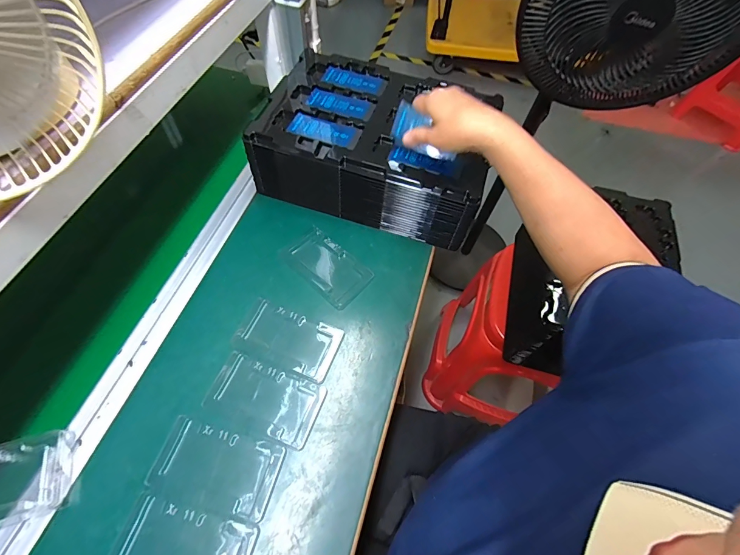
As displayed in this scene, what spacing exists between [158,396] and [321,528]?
238mm

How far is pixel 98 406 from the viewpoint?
42.9 centimetres

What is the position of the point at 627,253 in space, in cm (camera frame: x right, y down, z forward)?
(26.0, -2.4, 37.1)

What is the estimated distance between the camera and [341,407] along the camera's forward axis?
440 millimetres

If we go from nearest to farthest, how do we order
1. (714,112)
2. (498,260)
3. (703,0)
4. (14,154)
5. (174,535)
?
(14,154) < (174,535) < (703,0) < (498,260) < (714,112)

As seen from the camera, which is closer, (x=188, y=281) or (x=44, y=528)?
(x=44, y=528)

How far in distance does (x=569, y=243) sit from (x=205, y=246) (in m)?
0.482

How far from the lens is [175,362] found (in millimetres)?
457

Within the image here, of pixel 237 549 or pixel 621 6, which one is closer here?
pixel 237 549

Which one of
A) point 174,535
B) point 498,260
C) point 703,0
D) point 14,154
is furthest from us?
point 498,260

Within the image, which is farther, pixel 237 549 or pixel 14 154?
pixel 237 549

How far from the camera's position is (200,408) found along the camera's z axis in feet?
1.384

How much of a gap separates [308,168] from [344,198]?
0.221 feet

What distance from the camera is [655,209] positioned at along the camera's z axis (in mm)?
705

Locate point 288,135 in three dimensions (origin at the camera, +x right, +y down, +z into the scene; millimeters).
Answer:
(-113, -196, 507)

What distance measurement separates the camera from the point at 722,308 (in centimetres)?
22.8

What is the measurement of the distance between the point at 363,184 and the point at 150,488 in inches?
16.90

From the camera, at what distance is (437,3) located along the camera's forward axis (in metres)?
2.073

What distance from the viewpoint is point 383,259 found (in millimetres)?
546

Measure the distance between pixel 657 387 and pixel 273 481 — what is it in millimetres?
363

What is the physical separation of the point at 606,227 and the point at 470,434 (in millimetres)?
365

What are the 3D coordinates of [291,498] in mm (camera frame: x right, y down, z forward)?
(-83, 234, 389)

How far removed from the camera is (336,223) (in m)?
0.573
